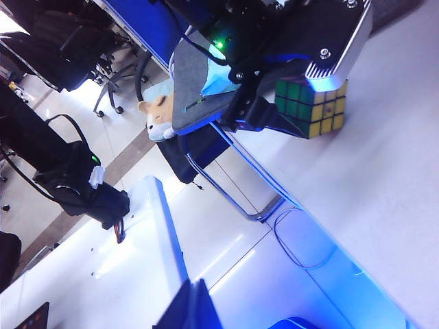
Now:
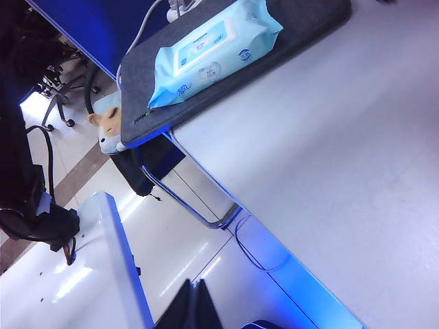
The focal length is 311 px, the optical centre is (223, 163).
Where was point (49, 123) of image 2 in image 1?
[100, 110]
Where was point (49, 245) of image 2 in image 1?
[100, 223]
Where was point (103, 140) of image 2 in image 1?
[151, 127]
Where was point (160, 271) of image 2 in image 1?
[198, 257]
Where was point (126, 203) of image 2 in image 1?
[168, 190]
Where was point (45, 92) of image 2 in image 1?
[97, 79]
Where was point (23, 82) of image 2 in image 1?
[78, 69]
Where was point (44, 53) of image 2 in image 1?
[99, 42]
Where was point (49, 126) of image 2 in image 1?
[100, 112]
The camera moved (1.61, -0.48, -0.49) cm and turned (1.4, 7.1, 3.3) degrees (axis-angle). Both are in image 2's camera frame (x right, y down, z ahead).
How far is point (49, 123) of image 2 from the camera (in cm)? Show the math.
Same point in image 1: (100, 110)
Lens distortion: small
Corrected for the turn = (100, 110) rotated by (-1.4, -7.1, -3.3) degrees = (51, 124)
Parallax in x = 51 − 49 = 2 px, too small to triangulate
Depth by eye ≈ 309.4 cm
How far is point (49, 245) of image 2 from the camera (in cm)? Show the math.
Same point in image 1: (100, 223)
Lens distortion: small
Corrected for the turn = (100, 223) rotated by (-1.4, -7.1, -3.3) degrees = (56, 243)
Parallax in x = 56 − 49 = 7 px, too small to triangulate
Depth by eye ≈ 54.3 cm
